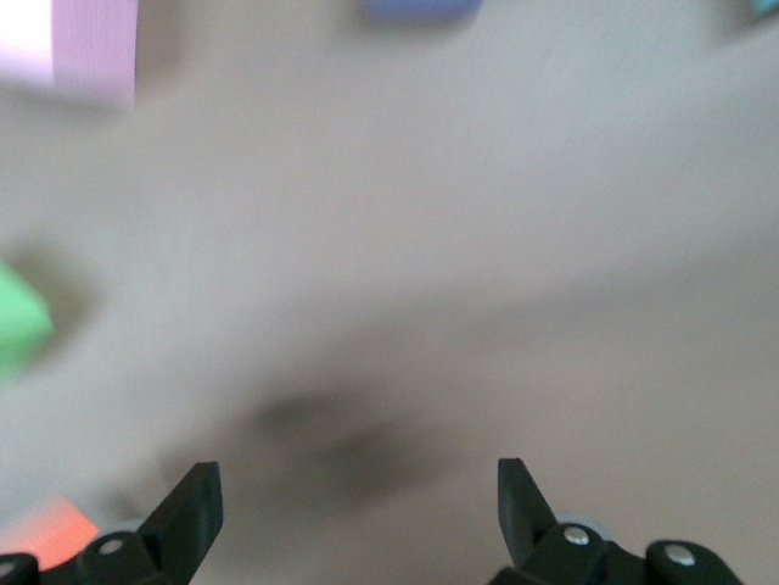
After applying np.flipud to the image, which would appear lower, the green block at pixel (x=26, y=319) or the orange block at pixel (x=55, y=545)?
The green block
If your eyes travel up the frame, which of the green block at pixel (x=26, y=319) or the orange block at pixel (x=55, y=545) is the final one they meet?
The green block
